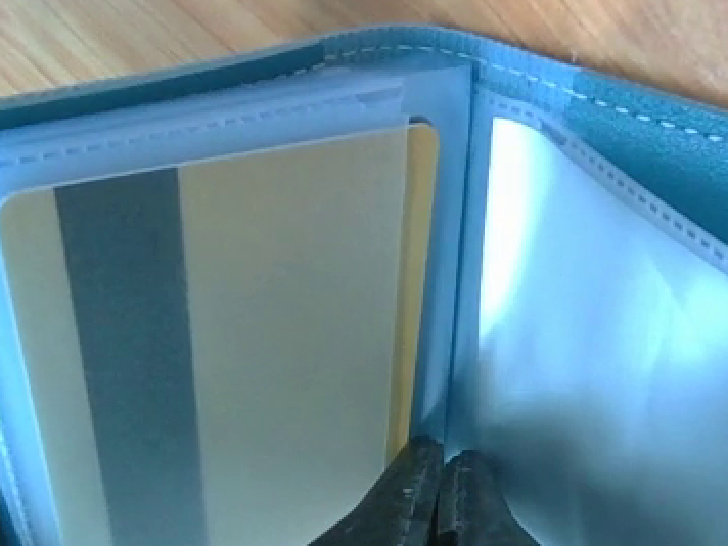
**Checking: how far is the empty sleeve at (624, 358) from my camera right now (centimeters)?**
10.9

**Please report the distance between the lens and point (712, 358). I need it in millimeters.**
99

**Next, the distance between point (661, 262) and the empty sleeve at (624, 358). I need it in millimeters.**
14

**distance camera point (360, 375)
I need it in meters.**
0.131

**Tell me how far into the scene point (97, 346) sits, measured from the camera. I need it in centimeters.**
11.1

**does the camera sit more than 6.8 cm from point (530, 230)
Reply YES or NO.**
YES

